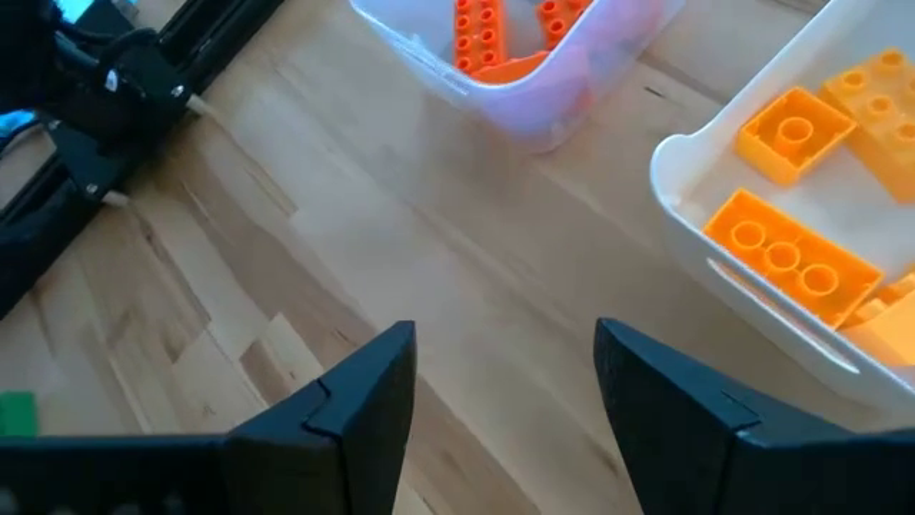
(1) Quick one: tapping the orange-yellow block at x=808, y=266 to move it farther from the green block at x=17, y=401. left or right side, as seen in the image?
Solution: Left.
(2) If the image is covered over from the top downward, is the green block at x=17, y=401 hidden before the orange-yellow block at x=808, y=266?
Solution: No.
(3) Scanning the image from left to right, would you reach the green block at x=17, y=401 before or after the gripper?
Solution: Before.
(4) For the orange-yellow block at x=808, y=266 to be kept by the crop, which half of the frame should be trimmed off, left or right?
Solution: Left.
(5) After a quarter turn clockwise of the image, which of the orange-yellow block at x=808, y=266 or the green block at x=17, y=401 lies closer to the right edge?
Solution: The orange-yellow block.
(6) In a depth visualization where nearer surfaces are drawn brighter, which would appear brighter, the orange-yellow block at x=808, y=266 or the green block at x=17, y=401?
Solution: The orange-yellow block.
